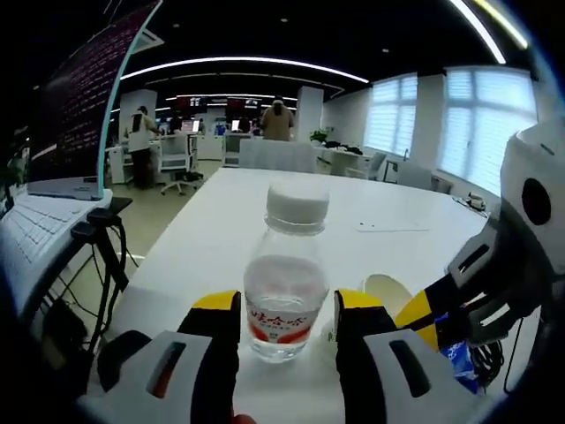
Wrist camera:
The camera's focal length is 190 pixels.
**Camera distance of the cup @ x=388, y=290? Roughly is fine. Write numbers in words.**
one hundred forty-two millimetres

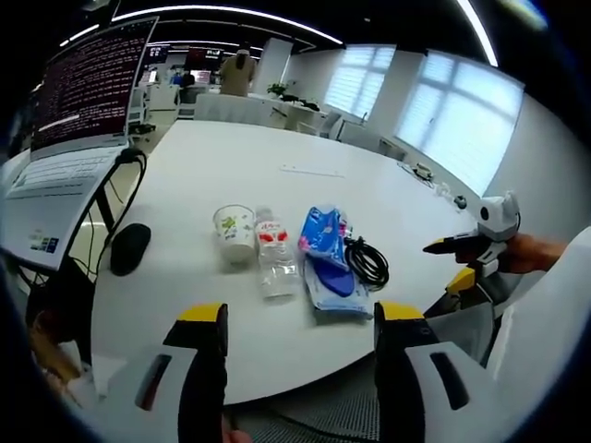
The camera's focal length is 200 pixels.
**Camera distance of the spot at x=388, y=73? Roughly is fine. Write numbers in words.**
two thousand four hundred sixty-three millimetres

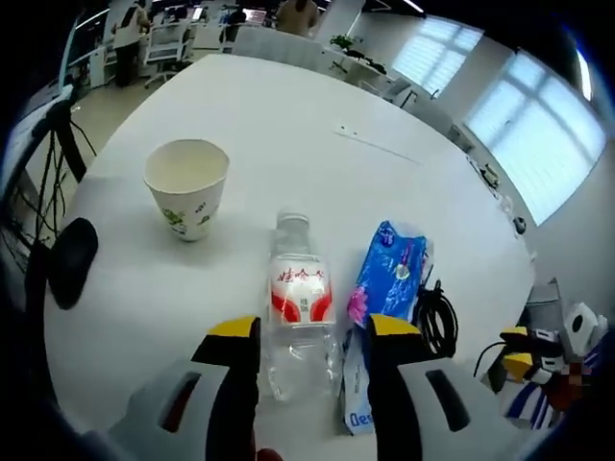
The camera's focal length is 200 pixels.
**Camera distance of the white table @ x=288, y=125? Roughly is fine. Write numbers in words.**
three hundred fifty-four millimetres

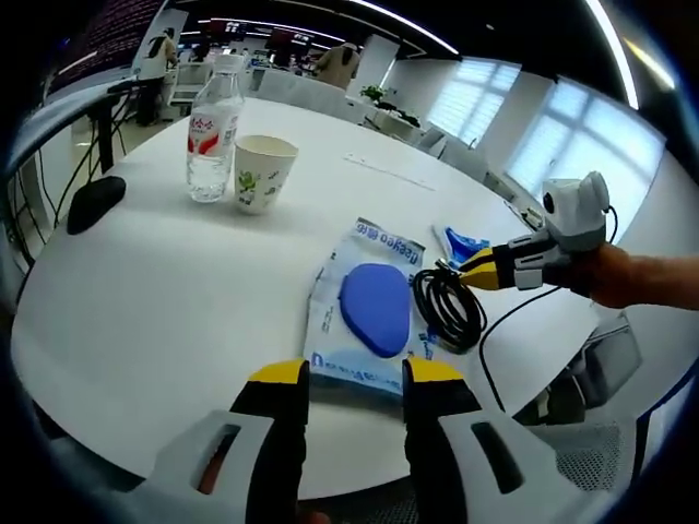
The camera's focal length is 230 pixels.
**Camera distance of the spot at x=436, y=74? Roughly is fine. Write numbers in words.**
three thousand five hundred fifty-one millimetres

